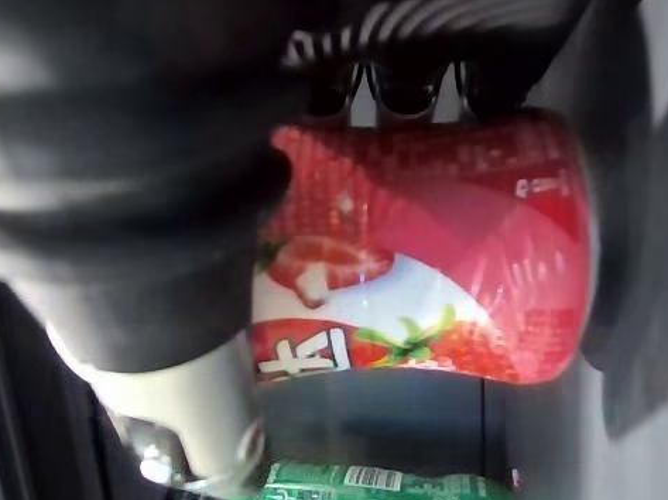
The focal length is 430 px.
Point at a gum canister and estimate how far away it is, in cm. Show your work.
Location: (431, 245)
Endpoints: (422, 368), (429, 126)
Size in the image = √((429 − 422)² + (368 − 126)²) = 242 px
Real size ≈ 5.2 cm
Distance = focal length × real size / size in the image = 430 × 5.2 / 242 = 9.2 cm
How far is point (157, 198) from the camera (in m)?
0.050
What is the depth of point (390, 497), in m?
0.254
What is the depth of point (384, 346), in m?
0.091
